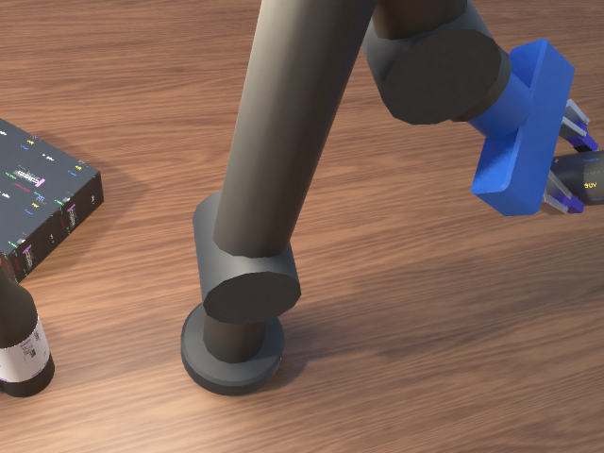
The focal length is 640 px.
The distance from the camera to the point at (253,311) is 616 millimeters.
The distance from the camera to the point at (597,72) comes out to 1268 millimeters.
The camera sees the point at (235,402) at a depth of 739 millimeters.
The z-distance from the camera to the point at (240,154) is 492 millimeters.
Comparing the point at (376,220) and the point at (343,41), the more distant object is the point at (376,220).
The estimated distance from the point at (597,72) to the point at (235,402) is 984 millimeters.
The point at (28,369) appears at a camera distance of 665 millimeters.
